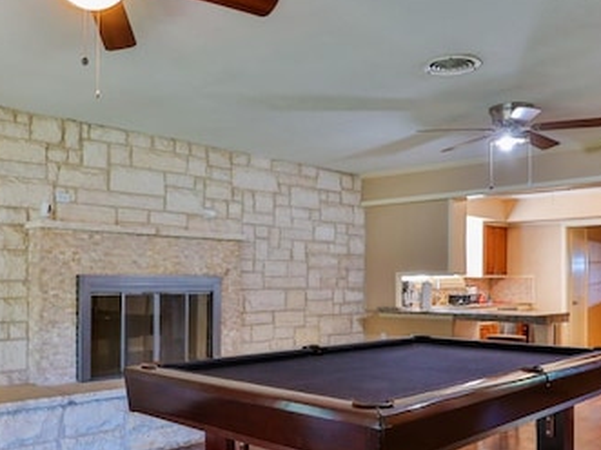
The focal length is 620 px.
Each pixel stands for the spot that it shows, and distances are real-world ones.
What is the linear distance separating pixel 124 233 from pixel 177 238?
1.52ft

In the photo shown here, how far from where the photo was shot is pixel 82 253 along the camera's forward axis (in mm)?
4118

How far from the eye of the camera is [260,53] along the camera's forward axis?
315cm

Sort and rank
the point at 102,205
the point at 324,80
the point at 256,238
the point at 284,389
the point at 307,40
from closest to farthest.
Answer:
the point at 284,389, the point at 307,40, the point at 324,80, the point at 102,205, the point at 256,238

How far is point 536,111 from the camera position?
397cm

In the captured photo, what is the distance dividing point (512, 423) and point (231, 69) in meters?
2.20

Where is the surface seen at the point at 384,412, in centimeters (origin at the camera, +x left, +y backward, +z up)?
(-24, -177, -54)

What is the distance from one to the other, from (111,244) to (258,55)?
1.84 m

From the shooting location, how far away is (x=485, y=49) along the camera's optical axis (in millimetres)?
3199

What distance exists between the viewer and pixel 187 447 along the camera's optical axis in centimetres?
414

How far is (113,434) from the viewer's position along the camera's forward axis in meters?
3.78

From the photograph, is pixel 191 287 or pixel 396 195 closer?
pixel 191 287

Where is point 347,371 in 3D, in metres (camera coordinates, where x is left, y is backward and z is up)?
(-0.21, -2.87, -0.68)

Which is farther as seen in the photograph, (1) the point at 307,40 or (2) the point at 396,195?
(2) the point at 396,195

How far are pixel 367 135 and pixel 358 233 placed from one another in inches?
75.5

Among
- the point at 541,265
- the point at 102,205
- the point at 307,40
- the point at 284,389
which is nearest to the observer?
the point at 284,389

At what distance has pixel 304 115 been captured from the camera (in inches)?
169

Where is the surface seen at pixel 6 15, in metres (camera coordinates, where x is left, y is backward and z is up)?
(1.26, -2.64, 0.89)

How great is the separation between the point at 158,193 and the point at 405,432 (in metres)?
3.41

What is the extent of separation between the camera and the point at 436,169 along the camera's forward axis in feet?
20.2

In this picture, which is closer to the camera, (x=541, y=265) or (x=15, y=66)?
(x=15, y=66)

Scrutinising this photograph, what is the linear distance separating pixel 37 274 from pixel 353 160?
308 cm

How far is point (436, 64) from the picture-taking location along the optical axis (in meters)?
3.38
